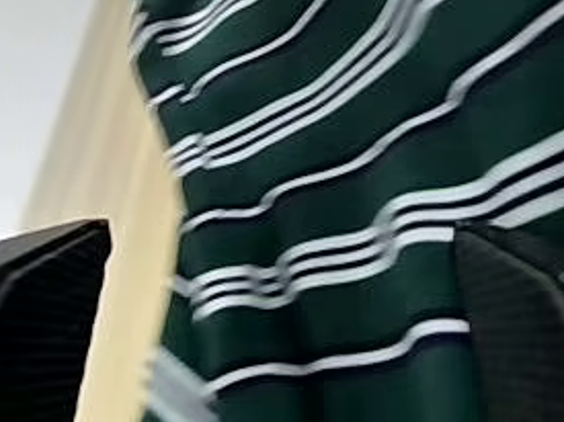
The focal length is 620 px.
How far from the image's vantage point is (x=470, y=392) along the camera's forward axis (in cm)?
9.3

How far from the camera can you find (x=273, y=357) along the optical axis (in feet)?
0.425

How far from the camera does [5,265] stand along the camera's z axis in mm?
73

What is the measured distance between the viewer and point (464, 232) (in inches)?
3.36

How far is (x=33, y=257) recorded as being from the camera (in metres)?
0.077

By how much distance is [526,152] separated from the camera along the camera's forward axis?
0.099 metres

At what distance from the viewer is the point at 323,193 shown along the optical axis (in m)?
0.138

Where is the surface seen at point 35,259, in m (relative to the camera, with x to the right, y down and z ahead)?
(-0.030, 0.006, 0.076)

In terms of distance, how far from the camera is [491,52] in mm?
105

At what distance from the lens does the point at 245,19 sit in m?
0.174
